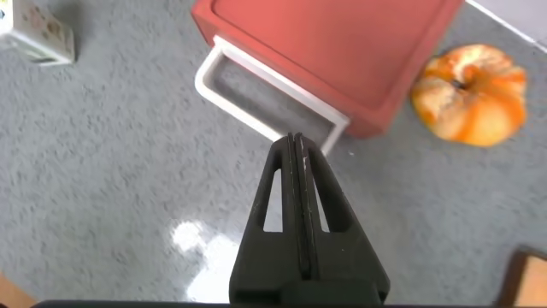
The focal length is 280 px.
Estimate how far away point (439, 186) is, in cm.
30.4
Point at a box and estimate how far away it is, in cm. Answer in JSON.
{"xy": [343, 43], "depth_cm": 23.8}
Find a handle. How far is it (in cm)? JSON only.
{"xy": [255, 85], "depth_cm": 31.4}
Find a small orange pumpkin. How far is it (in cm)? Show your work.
Pixel: (470, 81)
Endpoints: (467, 44), (467, 144)
Apparent size = 144 − 44 = 100 px
Physical size ≈ 10.8 cm
Depth = focal length × physical size / apparent size = 280 × 10.8 / 100 = 30.2 cm
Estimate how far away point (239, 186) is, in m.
0.307
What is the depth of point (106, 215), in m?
0.308
